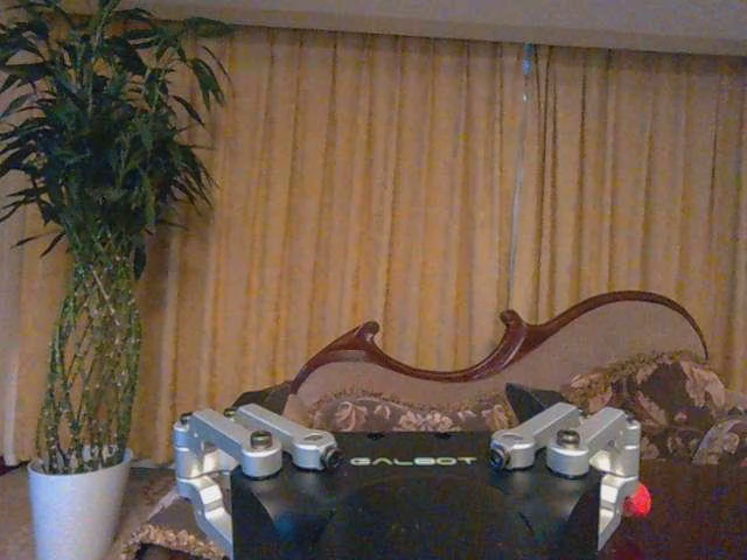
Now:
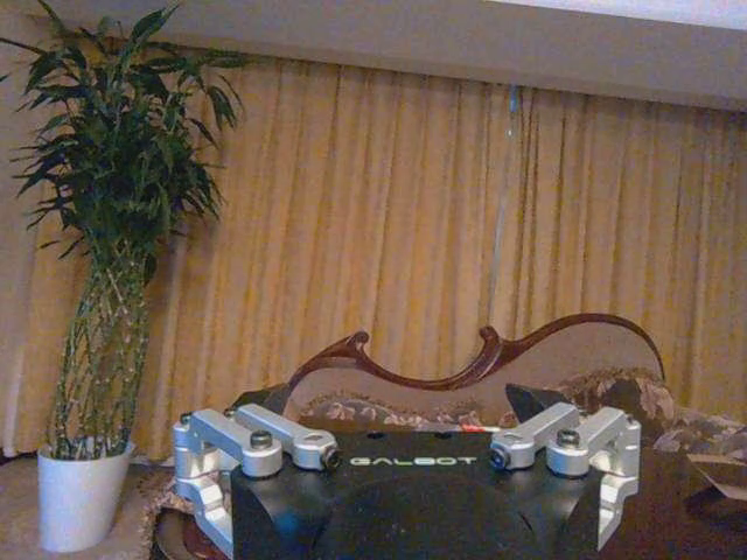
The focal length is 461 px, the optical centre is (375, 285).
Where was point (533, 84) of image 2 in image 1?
[547, 41]
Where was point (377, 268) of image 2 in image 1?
[386, 252]
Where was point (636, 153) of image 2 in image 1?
[666, 112]
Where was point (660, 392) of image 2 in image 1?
[707, 376]
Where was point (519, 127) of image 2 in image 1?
[535, 91]
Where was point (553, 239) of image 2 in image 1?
[576, 212]
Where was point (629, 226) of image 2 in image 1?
[660, 194]
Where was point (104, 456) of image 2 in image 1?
[100, 467]
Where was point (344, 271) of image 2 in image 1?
[351, 256]
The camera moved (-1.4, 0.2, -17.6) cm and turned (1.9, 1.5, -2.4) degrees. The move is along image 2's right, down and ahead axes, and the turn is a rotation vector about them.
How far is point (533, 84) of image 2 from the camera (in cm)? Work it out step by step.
Match in image 1: (547, 41)
Lens distortion: small
Corrected for the turn = (547, 41) rotated by (-1.9, -1.5, 2.4) degrees = (540, 69)
Disparity in y = 69 - 84 = -15 px
Pixels from centre = 69 - 285 = -216 px
Depth = (focal length · move down - pixels from centre · move ahead) / disparity = (461 · 0.2 - (-216) · (-17.6)) / (-15) = (92.2 - 3801.6) / (-15) = -3709.4 / (-15) = 247.3 cm
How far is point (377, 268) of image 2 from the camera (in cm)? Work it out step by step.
Match in image 1: (386, 252)
Lens distortion: small
Corrected for the turn = (386, 252) rotated by (-1.9, -1.5, 2.4) degrees = (375, 268)
Disparity in x = 375 - 377 = -2 px, too small to triangulate
Estimated depth ≈ 251.2 cm
